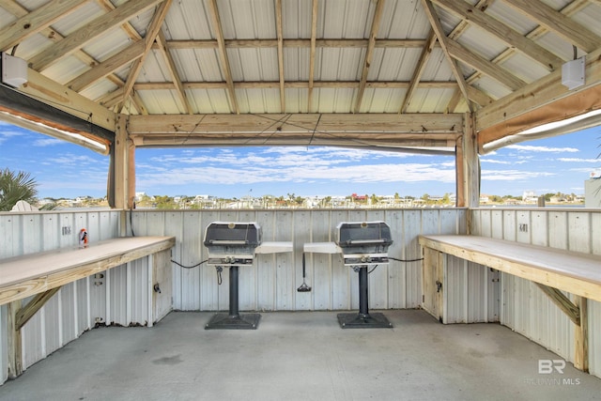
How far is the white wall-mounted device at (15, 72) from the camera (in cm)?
270.3
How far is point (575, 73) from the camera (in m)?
2.848
